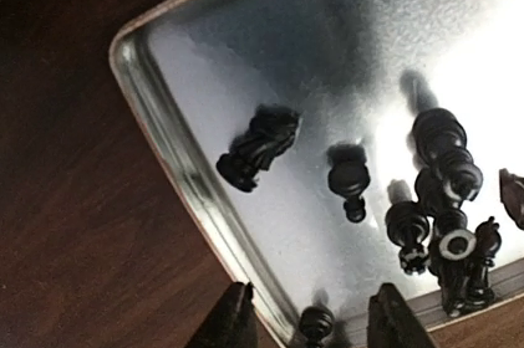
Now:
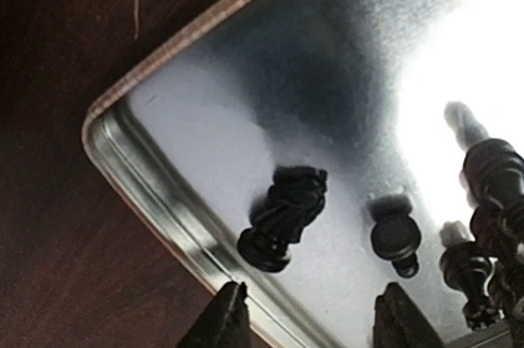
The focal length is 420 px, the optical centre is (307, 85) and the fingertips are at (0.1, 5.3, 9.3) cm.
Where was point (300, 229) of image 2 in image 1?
[271, 158]
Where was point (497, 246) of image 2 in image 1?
[433, 200]
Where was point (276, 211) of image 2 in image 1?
[254, 139]
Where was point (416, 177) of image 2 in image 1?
[372, 132]
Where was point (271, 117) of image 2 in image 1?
[264, 61]
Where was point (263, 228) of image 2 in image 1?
[241, 151]
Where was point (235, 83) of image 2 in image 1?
[240, 29]
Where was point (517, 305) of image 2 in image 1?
[442, 241]
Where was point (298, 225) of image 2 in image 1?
[269, 154]
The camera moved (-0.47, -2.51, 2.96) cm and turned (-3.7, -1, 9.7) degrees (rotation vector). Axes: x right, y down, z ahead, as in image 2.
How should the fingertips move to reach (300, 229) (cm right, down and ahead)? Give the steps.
In image 1: (271, 158)
Lens distortion: small
Without the rotation = (271, 158) rotated by (3.7, 1, -9.7) degrees = (289, 135)
Parallax in y = 135 - 229 = -94 px
Pixels from centre = 135 - 85 = 50 px
Depth = (focal length * move down - pixels from centre * move ahead) / parallax = (420 * (-2.51) - 50 * 2.96) / (-94) = (-1054.2 - 148) / (-94) = -1202.2 / (-94) = 12.8 cm
Right of the camera ≈ -0.2 cm
Down from the camera ≈ 4.6 cm
From the fingertips = (right, down, depth) - fingertips = (-0.2, 4.6, 12.8) - (0.1, 5.3, 9.3) = (-0.3, -0.7, 3.5) cm
Between the fingers? no
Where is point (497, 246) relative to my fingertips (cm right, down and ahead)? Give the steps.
In image 1: (433, 200)
Lens distortion: too large to triangulate
Depth ≈ 11.4 cm
Right of the camera ≈ 5.8 cm
Down from the camera ≈ 5.0 cm
From the fingertips = (right, down, depth) - fingertips = (5.8, 5.0, 11.4) - (0.1, 5.3, 9.3) = (5.7, -0.3, 2.1) cm
Between the fingers? no
